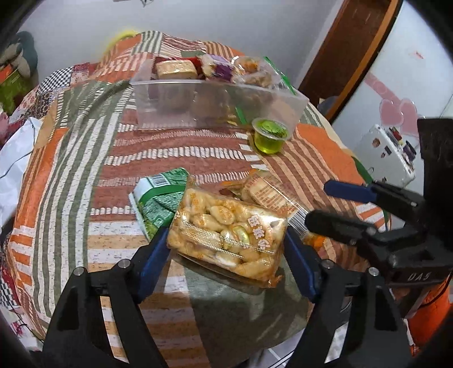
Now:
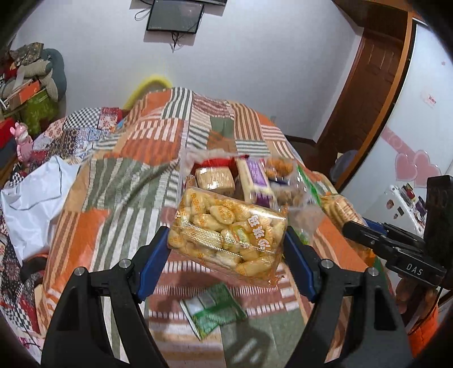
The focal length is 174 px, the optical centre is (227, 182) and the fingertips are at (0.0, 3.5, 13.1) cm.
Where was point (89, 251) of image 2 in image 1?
[48, 168]
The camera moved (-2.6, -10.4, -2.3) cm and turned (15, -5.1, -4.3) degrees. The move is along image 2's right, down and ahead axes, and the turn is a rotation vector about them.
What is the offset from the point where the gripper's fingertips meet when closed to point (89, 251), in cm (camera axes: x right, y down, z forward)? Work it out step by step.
Match in image 1: (48, 168)
Lens distortion: too large to triangulate
Depth ≈ 19.4 cm
Right of the camera ≈ -21.6 cm
Down from the camera ≈ 10.9 cm
From the fingertips = (right, down, depth) - fingertips = (-21.6, 10.9, 19.4) - (0.0, 3.5, 13.1) = (-21.6, 7.4, 6.3) cm
Between the fingers? no
